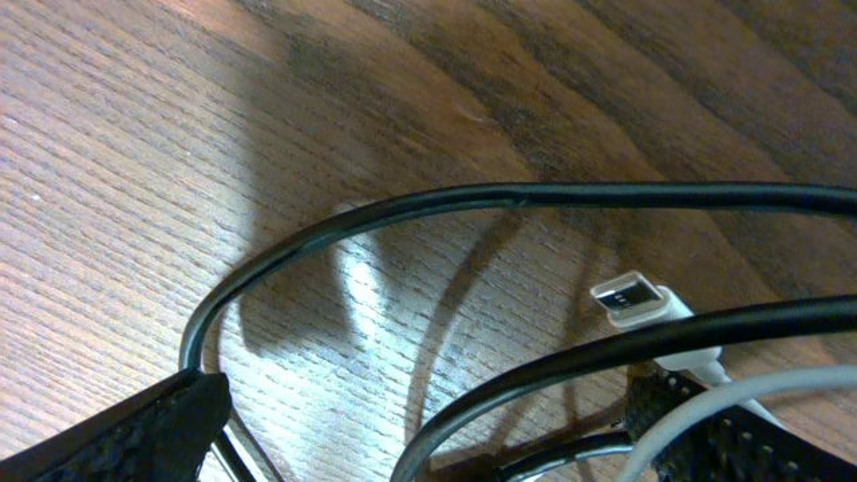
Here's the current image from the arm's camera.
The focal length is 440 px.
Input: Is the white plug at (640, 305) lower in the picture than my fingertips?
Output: No.
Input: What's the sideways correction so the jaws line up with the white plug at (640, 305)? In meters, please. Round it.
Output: I'd say 0.04 m right.
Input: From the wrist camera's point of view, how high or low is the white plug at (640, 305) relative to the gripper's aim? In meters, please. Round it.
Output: About 0.02 m up.
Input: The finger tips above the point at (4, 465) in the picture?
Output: Yes.
